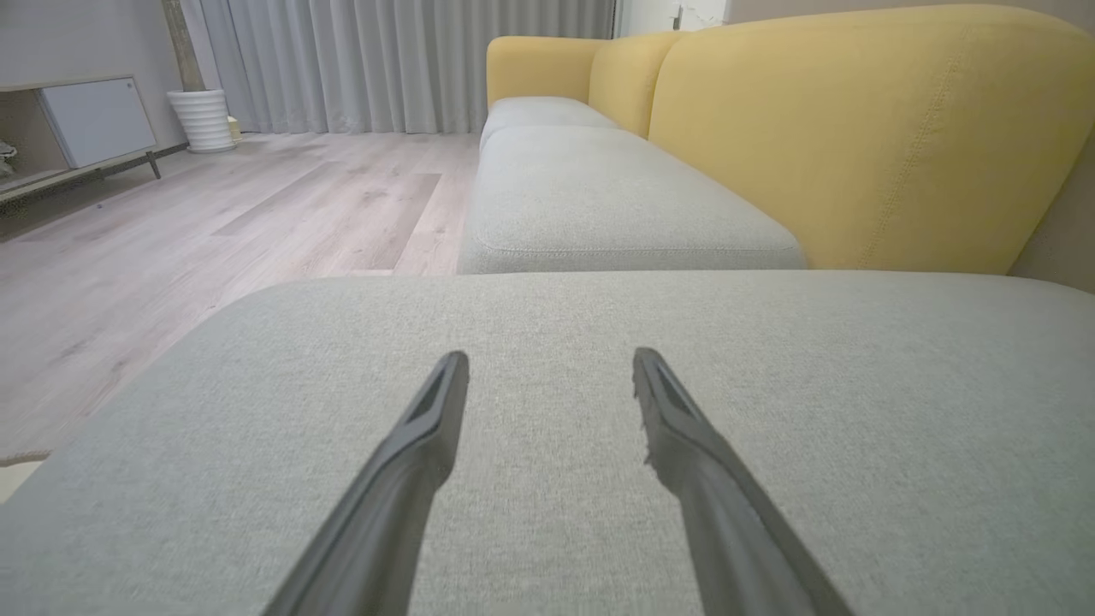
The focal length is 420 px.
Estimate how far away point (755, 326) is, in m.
0.352
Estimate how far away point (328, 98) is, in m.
3.313
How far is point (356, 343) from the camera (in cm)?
33.5
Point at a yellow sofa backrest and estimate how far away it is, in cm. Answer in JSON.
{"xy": [891, 122], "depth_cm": 55.9}
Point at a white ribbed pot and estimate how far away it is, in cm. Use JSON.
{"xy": [199, 105], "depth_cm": 258.6}
